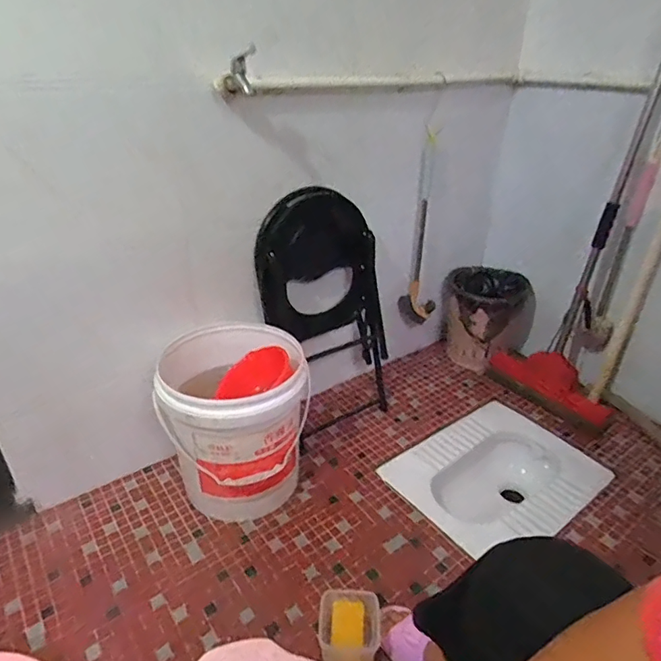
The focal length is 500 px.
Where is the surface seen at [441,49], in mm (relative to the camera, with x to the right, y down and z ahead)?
(312, -790, 1394)

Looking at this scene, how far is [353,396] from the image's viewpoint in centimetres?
150.0

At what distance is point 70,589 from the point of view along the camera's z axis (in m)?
0.965

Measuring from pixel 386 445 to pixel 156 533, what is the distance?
598 mm

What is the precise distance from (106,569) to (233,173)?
85.7 cm

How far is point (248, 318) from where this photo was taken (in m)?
1.206

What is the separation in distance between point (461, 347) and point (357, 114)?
0.774 metres

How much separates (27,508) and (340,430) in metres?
0.761

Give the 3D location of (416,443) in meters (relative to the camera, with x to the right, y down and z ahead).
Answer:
(0.235, 0.308, 1.353)

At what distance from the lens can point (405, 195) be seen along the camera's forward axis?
53.90 inches

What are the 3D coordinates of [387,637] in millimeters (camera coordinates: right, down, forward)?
(99, 535, 865)

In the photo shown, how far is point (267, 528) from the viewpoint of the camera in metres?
1.099

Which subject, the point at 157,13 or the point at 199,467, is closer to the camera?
the point at 157,13

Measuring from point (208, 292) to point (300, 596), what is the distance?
67.4cm

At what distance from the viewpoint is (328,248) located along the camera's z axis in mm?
1272

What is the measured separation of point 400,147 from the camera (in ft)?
4.184

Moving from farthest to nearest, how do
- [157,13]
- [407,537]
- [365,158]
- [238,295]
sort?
[365,158] → [238,295] → [407,537] → [157,13]

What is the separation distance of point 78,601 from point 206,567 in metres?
0.238

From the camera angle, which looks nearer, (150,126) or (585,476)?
(150,126)

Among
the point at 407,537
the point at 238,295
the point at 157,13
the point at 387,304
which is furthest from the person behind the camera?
the point at 387,304

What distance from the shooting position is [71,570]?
3.276 ft

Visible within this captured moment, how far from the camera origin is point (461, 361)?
1.617 metres

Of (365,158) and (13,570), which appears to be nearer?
(13,570)
